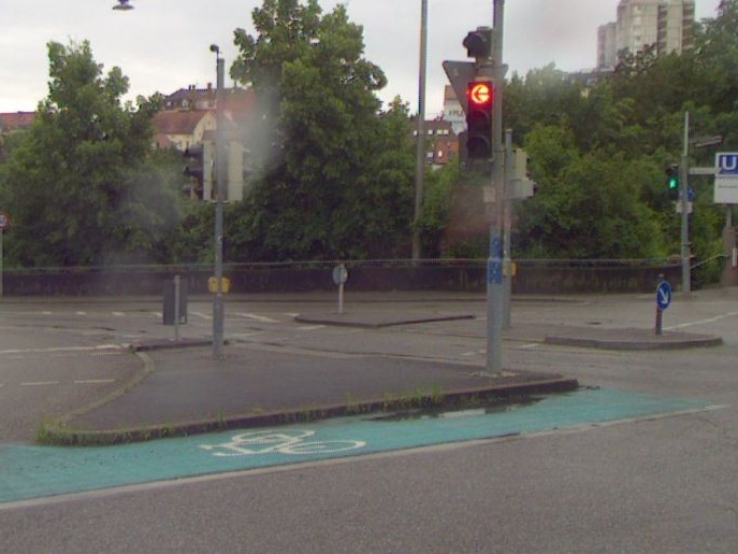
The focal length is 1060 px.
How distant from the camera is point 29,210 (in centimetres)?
4070

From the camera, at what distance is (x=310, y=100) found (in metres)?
32.7

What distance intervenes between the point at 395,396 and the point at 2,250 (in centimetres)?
3310

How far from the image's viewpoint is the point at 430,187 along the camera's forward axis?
32.0 metres

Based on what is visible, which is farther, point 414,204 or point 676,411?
point 414,204

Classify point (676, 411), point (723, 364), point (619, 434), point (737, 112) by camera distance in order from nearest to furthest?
1. point (619, 434)
2. point (676, 411)
3. point (723, 364)
4. point (737, 112)

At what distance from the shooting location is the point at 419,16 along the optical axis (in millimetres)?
32642

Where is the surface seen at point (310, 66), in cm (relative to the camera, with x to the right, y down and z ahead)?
(-185, -623, 3269)

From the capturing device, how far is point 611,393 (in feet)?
36.0

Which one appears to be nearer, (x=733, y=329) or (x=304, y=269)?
(x=733, y=329)

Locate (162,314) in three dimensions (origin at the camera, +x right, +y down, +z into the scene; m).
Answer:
(-3.54, 0.62, 17.88)

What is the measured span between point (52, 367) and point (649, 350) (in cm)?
782

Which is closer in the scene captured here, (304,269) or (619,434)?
(619,434)

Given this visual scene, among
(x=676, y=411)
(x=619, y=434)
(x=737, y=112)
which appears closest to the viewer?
(x=619, y=434)

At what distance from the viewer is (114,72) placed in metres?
39.6

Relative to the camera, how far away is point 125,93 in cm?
3928

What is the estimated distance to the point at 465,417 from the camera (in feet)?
30.7

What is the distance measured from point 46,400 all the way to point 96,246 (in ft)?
98.4

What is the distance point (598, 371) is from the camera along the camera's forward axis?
12847mm

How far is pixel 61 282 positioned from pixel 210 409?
30434 millimetres

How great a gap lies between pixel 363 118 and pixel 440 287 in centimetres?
777

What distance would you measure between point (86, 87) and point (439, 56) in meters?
28.6

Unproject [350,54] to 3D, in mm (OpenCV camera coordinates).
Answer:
(-696, -7048, 35093)
